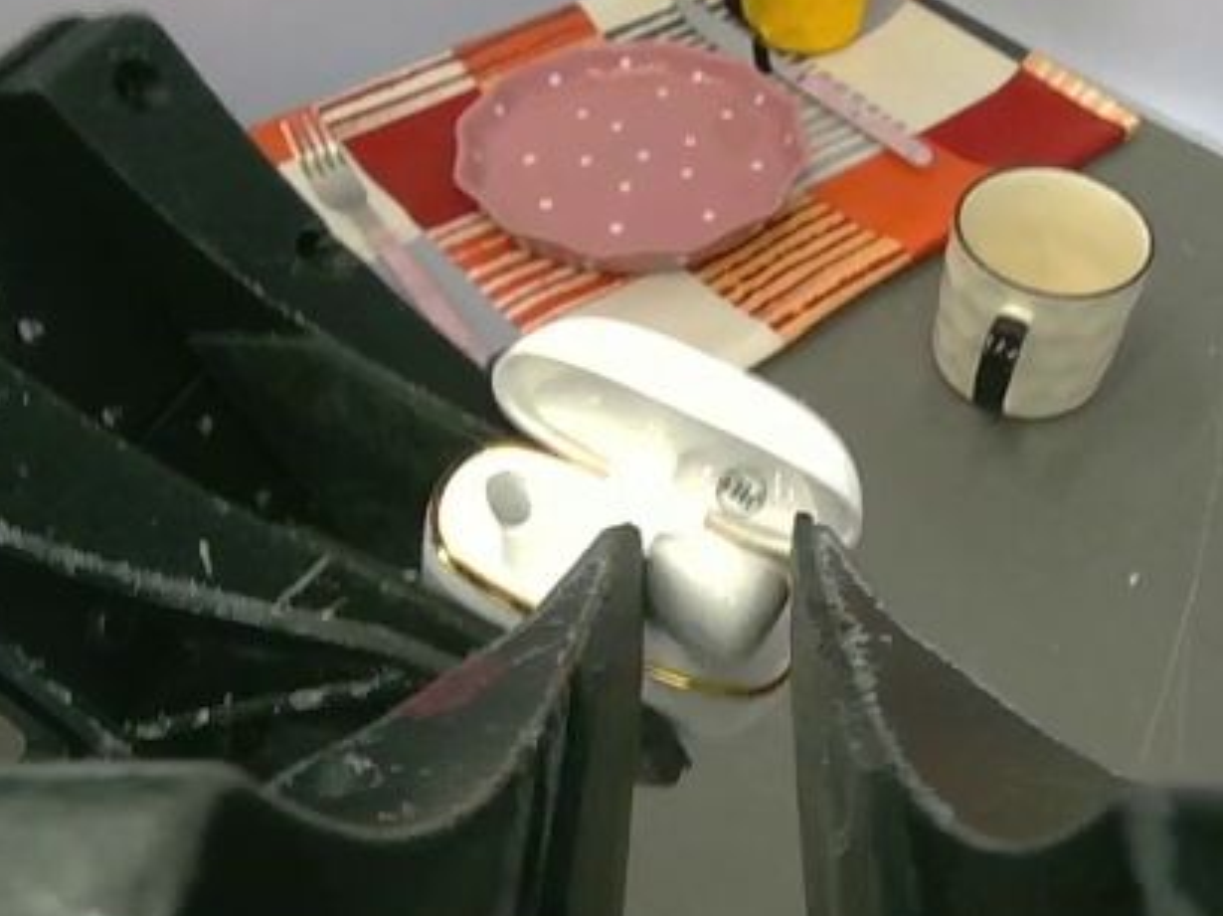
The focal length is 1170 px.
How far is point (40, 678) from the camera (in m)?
0.156
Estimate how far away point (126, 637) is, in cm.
16.3
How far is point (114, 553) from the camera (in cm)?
13.9
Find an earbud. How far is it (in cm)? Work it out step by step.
Pixel: (720, 598)
Opposite edges: (649, 564), (772, 625)
Span in pixels = √((772 - 649)² + (625 - 564)²) = 137 px
True span ≈ 1.8 cm
Distance from the camera = focal length × true span / span in pixels = 1170 × 1.8 / 137 = 15.4 cm
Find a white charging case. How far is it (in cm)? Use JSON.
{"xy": [651, 434], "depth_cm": 16.1}
